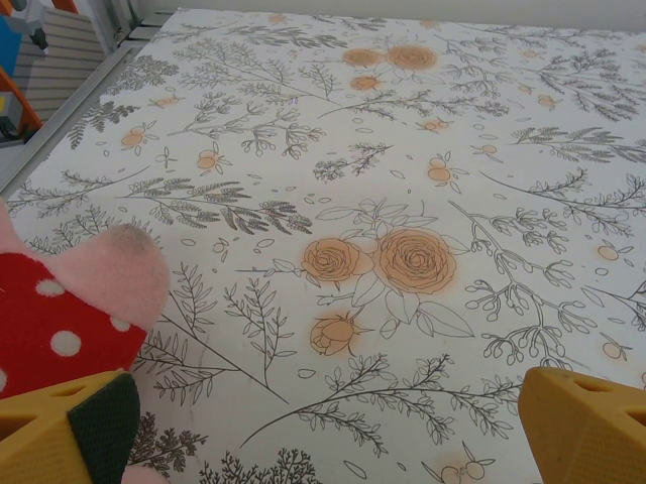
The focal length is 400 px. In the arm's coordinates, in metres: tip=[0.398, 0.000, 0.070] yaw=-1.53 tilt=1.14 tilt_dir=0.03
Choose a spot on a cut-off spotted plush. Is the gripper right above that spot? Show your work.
Cut-off spotted plush: at (60, 313)
Going straight down, the gripper lands at: (325, 452)
Gap right in the picture ≈ -0.081 m
Gap up in the picture ≈ 0.027 m
Picture right, in the arm's axes = (cos(yaw), sin(yaw)) = (cos(-1.53), sin(-1.53)) = (0.041, -0.999)
Picture up, in the arm's axes = (-sin(yaw), cos(yaw)) = (0.999, 0.041)
Move = gap right × picture right + gap up × picture up = -0.081 × (0.041, -0.999) + 0.027 × (0.999, 0.041) = (0.024, 0.082) m
Target = tip + move = (0.398, 0.000) + (0.024, 0.082) = (0.422, 0.082) m
Length of the move = √(0.024² + 0.082²) = 0.085 m
Lined up (within 0.02 m)? 0.085 ≥ 0.02, so no
